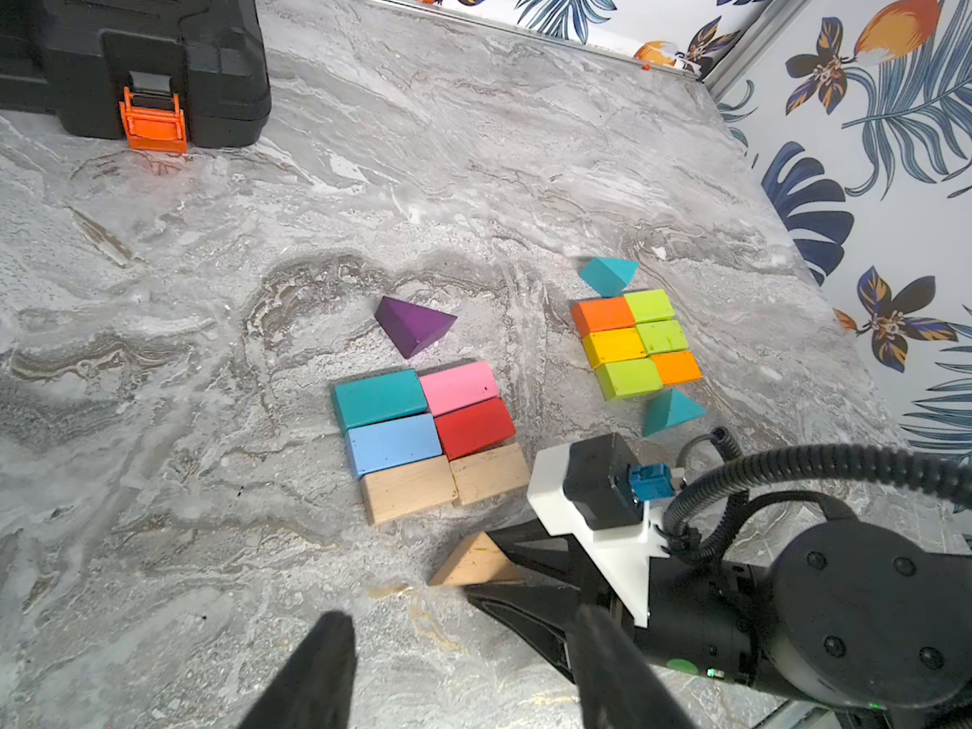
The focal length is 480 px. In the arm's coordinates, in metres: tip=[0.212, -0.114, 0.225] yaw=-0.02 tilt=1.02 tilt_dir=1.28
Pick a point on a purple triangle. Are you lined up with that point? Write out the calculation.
Purple triangle: at (414, 324)
Where the gripper would land, going straight down: (313, 641)
Offset right in the picture ≈ 0.044 m
Offset up in the picture ≈ 0.201 m
Picture right, in the arm's axes = (cos(yaw), sin(yaw)) = (cos(-0.02), sin(-0.02)) = (1.000, -0.020)
Picture up, in the arm's axes = (-sin(yaw), cos(yaw)) = (0.020, 1.000)
Move = offset right × picture right + offset up × picture up = 0.044 × (1.000, -0.020) + 0.201 × (0.020, 1.000) = (0.048, 0.200) m
New position = tip + move = (0.212, -0.114) + (0.048, 0.200) = (0.260, 0.086) m
Length of the move = √(0.048² + 0.200²) = 0.206 m
Lined up (within 0.02 m)? 0.206 ≥ 0.02, so no
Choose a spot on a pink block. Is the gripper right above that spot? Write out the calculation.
Pink block: at (457, 387)
Where the gripper would land, going straight down: (313, 641)
Offset right in the picture ≈ 0.078 m
Offset up in the picture ≈ 0.157 m
Picture right, in the arm's axes = (cos(yaw), sin(yaw)) = (cos(-0.02), sin(-0.02)) = (1.000, -0.020)
Picture up, in the arm's axes = (-sin(yaw), cos(yaw)) = (0.020, 1.000)
Move = offset right × picture right + offset up × picture up = 0.078 × (1.000, -0.020) + 0.157 × (0.020, 1.000) = (0.081, 0.155) m
New position = tip + move = (0.212, -0.114) + (0.081, 0.155) = (0.293, 0.041) m
Length of the move = √(0.081² + 0.155²) = 0.175 m
Lined up (within 0.02 m)? 0.175 ≥ 0.02, so no
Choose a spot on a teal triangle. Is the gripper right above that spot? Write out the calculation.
Teal triangle: at (672, 408)
Where the gripper would land, going straight down: (313, 641)
Offset right in the picture ≈ 0.278 m
Offset up in the picture ≈ 0.169 m
Picture right, in the arm's axes = (cos(yaw), sin(yaw)) = (cos(-0.02), sin(-0.02)) = (1.000, -0.020)
Picture up, in the arm's axes = (-sin(yaw), cos(yaw)) = (0.020, 1.000)
Move = offset right × picture right + offset up × picture up = 0.278 × (1.000, -0.020) + 0.169 × (0.020, 1.000) = (0.281, 0.163) m
New position = tip + move = (0.212, -0.114) + (0.281, 0.163) = (0.493, 0.049) m
Length of the move = √(0.281² + 0.163²) = 0.325 m
Lined up (within 0.02 m)? 0.325 ≥ 0.02, so no
